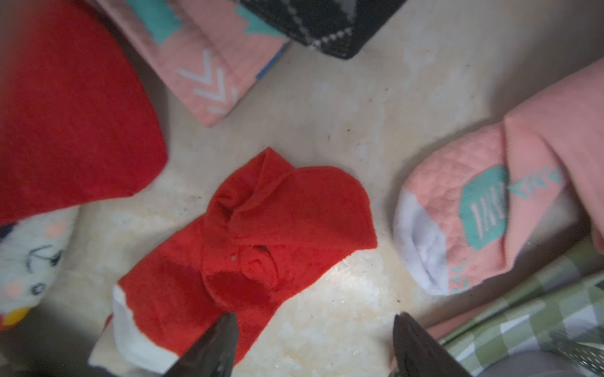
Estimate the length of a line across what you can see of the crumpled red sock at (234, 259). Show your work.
True span ~ 7.4 cm
Endpoints: (199, 217), (277, 310)
Span in pixels = sqrt((277 - 199)**2 + (310 - 217)**2) = 121 px
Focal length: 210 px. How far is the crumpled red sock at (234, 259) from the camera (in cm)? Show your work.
Depth = focal length * true span / span in pixels = 210 * 7.4 / 121 = 12.8 cm
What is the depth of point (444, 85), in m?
0.12
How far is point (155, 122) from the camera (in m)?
0.10
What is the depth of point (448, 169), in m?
0.12
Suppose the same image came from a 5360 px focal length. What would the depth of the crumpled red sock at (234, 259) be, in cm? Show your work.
Depth = focal length * true span / span in pixels = 5360 * 7.4 / 121 = 327.8 cm
